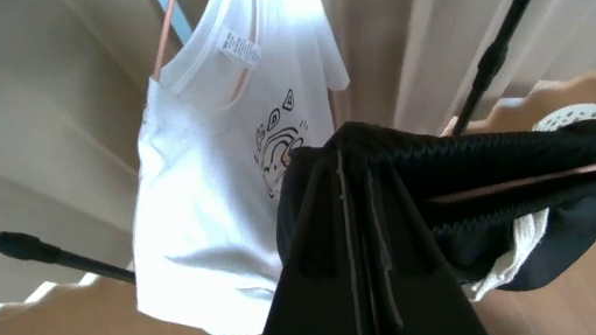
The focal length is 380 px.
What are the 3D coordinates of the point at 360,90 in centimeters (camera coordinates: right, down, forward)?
(16.8, -20.3, 100.0)

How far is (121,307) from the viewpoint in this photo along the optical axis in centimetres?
135.9

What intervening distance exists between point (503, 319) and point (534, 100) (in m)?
0.858

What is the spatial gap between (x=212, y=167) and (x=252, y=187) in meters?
0.099

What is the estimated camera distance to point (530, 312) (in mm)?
1129

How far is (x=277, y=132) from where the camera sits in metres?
0.578

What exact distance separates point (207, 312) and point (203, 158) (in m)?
0.180

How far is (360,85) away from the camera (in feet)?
3.227

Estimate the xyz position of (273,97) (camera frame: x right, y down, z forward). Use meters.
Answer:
(-0.032, -0.094, 0.516)

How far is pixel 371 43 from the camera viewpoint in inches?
33.14

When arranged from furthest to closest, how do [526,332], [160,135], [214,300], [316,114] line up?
[526,332] → [316,114] → [214,300] → [160,135]

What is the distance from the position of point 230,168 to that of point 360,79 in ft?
2.115

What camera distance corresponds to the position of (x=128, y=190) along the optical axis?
925mm

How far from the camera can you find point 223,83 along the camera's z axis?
0.372m

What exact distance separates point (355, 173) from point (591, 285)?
143.2cm

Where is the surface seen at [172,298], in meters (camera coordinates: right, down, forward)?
(-0.114, 0.120, 0.348)

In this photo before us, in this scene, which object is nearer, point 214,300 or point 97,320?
point 214,300

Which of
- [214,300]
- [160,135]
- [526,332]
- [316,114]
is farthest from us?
[526,332]

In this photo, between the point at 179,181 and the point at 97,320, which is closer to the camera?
the point at 179,181

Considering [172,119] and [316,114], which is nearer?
[172,119]

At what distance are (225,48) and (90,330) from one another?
1.353 meters

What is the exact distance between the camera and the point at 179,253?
0.339m

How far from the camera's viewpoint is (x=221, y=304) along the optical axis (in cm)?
43.4
